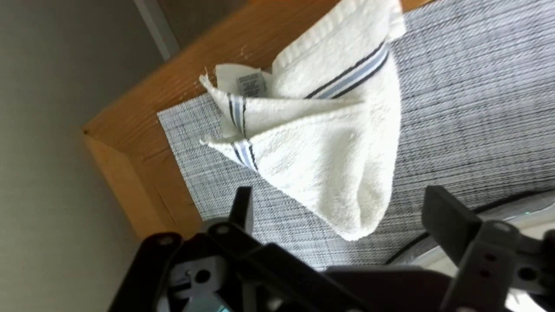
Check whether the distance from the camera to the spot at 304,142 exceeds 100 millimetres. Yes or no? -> yes
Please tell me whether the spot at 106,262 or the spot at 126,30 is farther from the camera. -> spot at 126,30
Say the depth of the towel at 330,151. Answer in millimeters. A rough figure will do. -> 271
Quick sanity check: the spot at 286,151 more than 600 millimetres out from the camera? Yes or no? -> no
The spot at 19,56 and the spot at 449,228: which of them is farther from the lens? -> spot at 19,56
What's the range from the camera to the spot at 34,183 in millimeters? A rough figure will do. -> 607
